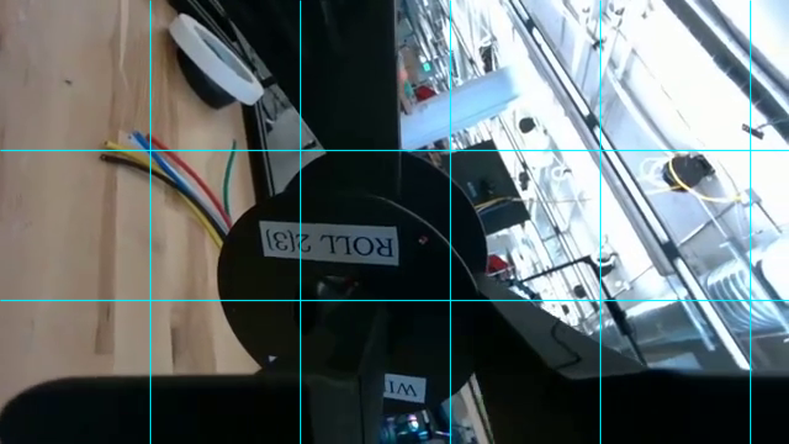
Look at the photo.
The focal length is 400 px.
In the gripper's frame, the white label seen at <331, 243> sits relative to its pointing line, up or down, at two centimetres up.
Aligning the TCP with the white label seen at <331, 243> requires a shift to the left.
